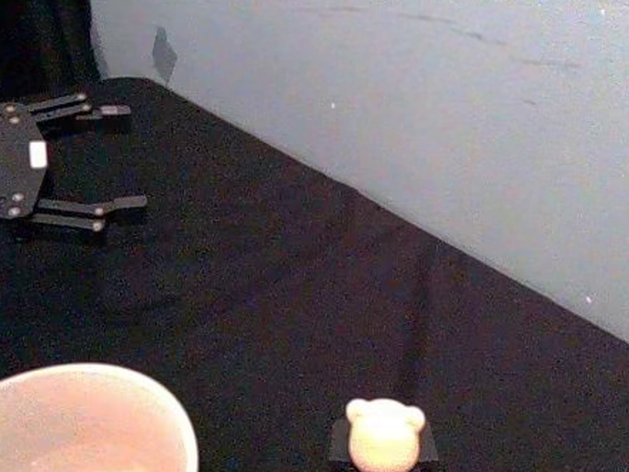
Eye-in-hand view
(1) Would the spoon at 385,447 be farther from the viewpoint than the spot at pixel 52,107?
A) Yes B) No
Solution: B) No
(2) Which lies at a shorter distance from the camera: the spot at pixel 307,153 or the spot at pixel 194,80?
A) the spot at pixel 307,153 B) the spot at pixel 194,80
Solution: A) the spot at pixel 307,153
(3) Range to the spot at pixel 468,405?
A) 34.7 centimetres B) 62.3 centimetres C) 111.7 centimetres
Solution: A) 34.7 centimetres
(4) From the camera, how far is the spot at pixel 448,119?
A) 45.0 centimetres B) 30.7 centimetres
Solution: A) 45.0 centimetres
